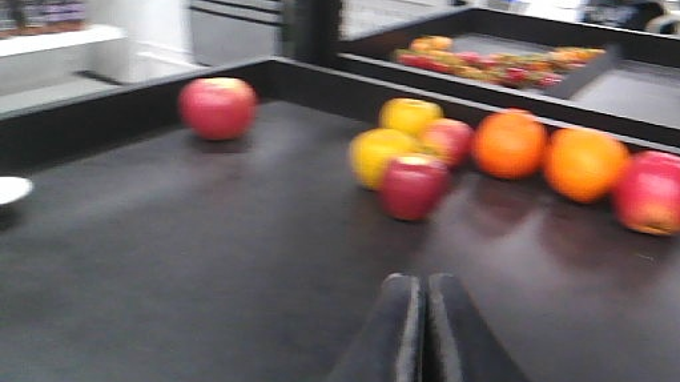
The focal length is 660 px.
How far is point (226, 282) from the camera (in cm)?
62.2
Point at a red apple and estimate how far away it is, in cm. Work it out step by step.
Location: (415, 181)
Endpoints: (403, 219), (424, 154)
Span in pixels = √((424 - 403)² + (219 - 154)²) = 68 px
Actual span ≈ 7.9 cm
Depth = focal length · actual span / span in pixels = 660 · 7.9 / 68 = 76.7 cm
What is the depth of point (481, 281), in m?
0.661
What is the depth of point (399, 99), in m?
1.049
